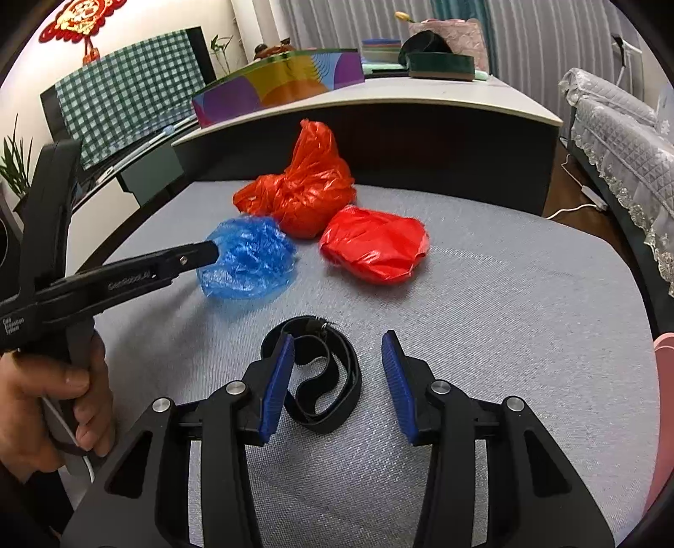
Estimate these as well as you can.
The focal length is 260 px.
Of the red bag seen at (375, 245) and the orange-red bag seen at (303, 186), the one sitting further away is the orange-red bag.
The camera sees the spot at (151, 210) at a depth of 110 centimetres.
The spot at (147, 178) sits 97 centimetres from the camera.
The depth of the spot at (517, 132) is 15 centimetres.
